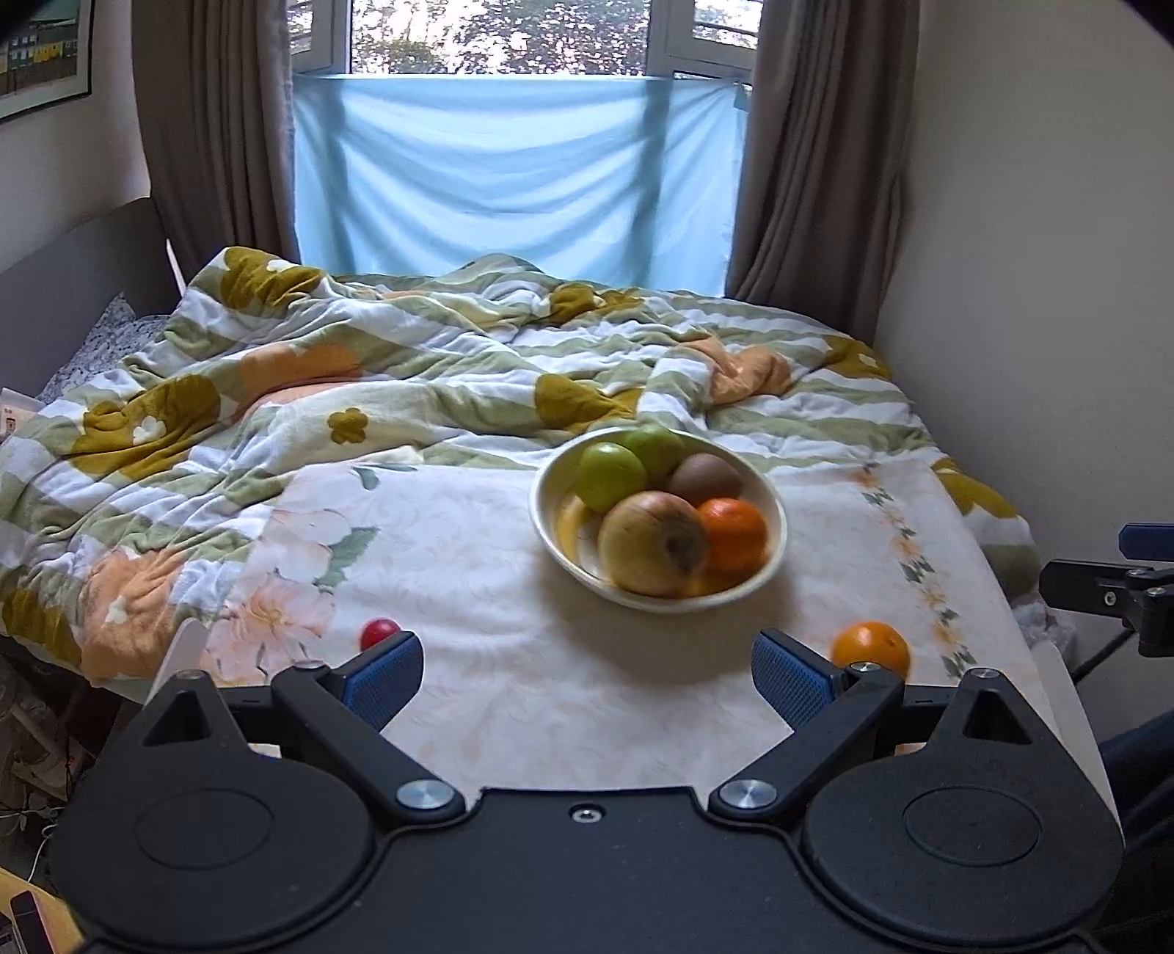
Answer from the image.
Q: If you pull the cream bowl near x=764, y=558 toward the centre of the photo, on which side of it are you, right or left?
A: left
Q: If every pixel's y were replaced by height minus y, which side would the cream bowl near x=764, y=558 land on, left or right?
A: right
